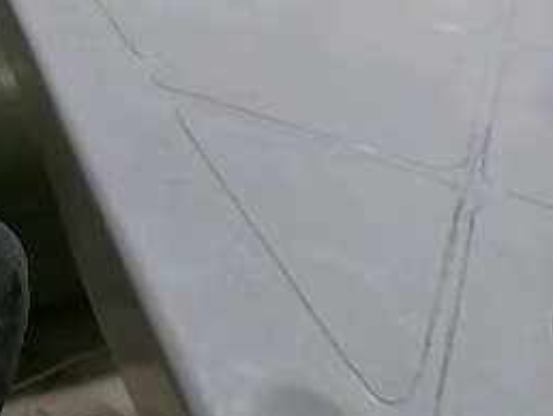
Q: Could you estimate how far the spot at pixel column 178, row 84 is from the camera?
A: Somewhere near 29.1 cm.
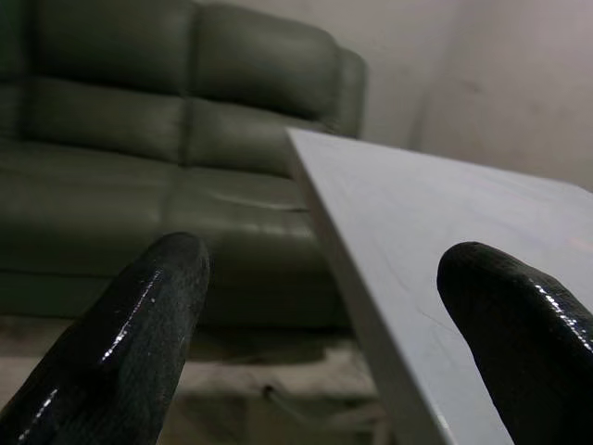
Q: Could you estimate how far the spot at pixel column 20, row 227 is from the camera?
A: Somewhere near 82.5 cm.
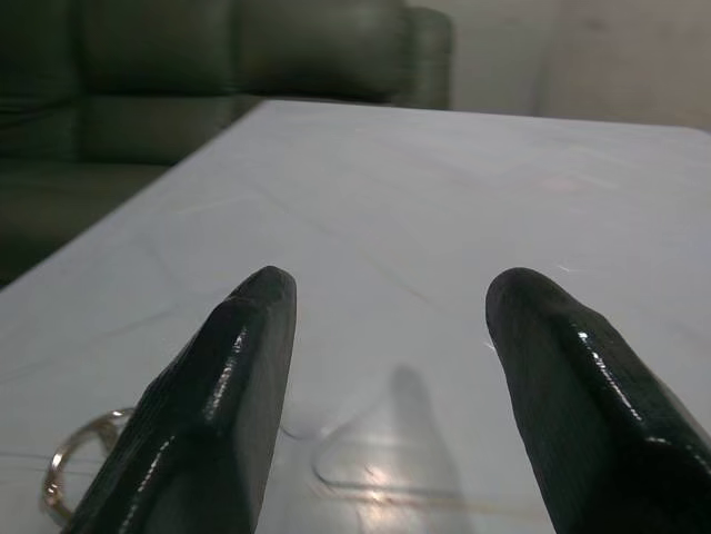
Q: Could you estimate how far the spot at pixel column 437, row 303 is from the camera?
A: Somewhere near 23.8 cm.
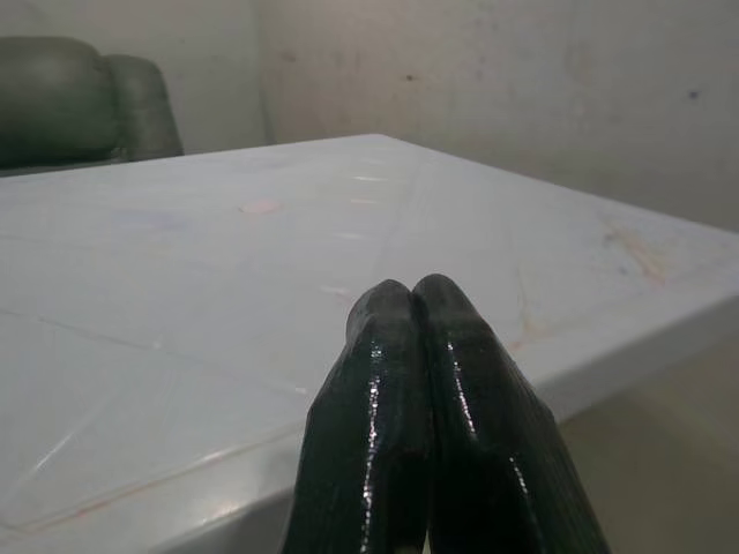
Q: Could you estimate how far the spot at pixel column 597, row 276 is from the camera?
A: Somewhere near 34.0 cm.
